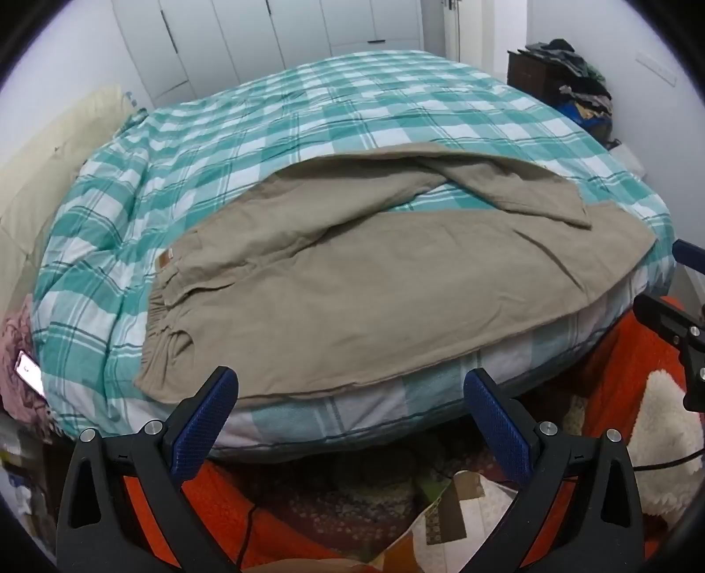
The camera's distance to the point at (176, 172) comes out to 64.7 centimetres.
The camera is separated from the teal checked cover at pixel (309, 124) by 63.4 centimetres.
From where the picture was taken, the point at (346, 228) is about 39.9 centimetres away.
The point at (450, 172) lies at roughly 42.2 centimetres from the camera.
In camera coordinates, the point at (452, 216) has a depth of 38.2 centimetres.
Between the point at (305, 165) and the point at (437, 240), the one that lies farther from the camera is the point at (305, 165).
